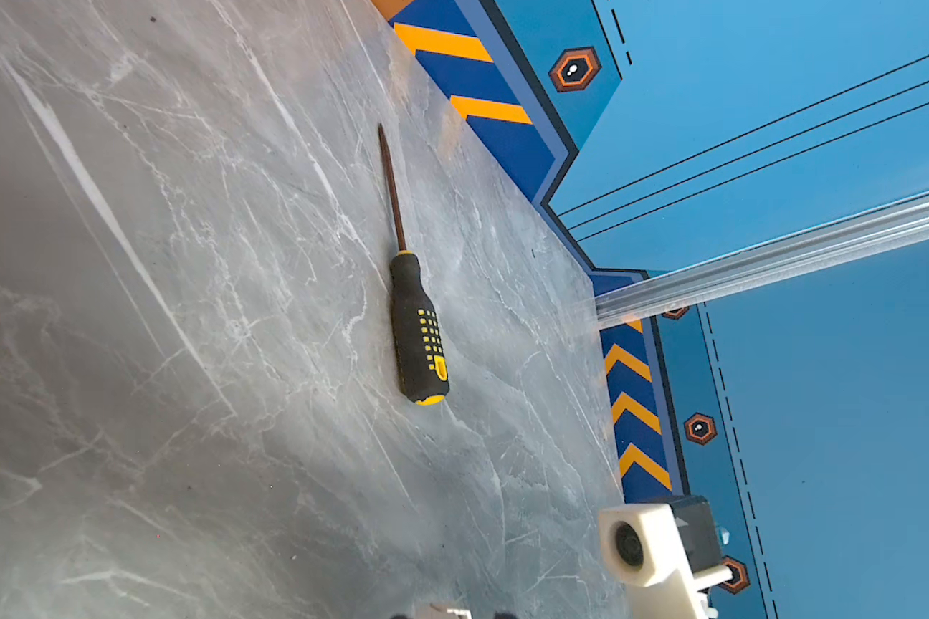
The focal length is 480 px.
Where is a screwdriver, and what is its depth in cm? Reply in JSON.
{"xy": [421, 362], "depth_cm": 29.1}
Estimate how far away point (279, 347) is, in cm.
23.2
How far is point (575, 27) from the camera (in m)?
0.408
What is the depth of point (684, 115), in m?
0.500
